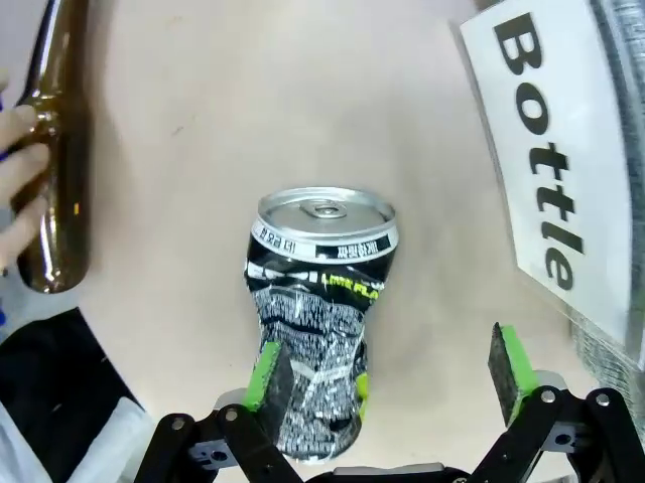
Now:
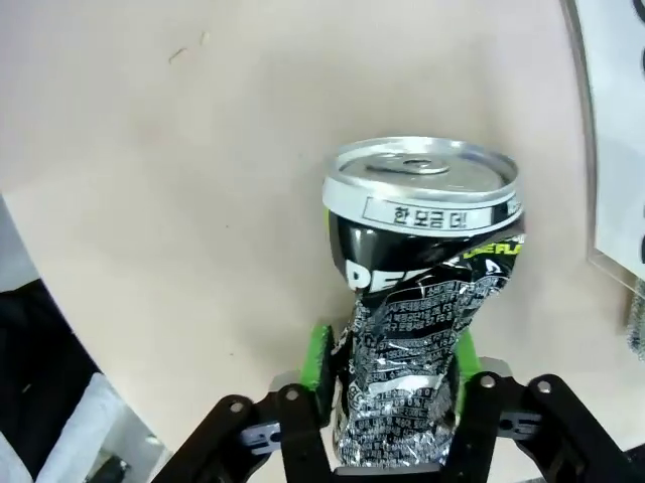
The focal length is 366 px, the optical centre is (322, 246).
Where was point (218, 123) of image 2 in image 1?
[209, 183]
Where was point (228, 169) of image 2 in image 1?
[218, 217]
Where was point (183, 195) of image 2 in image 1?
[188, 236]
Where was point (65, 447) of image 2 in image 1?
[90, 463]
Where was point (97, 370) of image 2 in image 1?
[126, 394]
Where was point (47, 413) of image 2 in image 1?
[75, 431]
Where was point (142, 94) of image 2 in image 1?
[154, 160]
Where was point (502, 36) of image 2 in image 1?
[411, 99]
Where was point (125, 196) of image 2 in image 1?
[145, 237]
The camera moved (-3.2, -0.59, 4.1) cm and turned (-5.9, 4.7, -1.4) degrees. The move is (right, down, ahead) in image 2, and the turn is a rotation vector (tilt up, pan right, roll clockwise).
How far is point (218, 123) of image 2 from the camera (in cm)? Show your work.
Same point in image 1: (209, 183)
Lens distortion: too large to triangulate
Depth ≈ 12.9 cm
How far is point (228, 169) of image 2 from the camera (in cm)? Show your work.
Same point in image 1: (218, 217)
Lens distortion: small
Corrected for the turn = (218, 217) rotated by (5.9, -4.7, 1.4) degrees = (184, 174)
Shift in x = 184 - 228 = -44 px
Pixels from centre = 184 - 322 = -138 px
Depth = (focal length · move right - pixels from centre · move ahead) / shift = (366 · (-3.2) - (-138) · 4.1) / (-44) = (-1171.2 - (-565.8)) / (-44) = -605.4 / (-44) = 13.8 cm
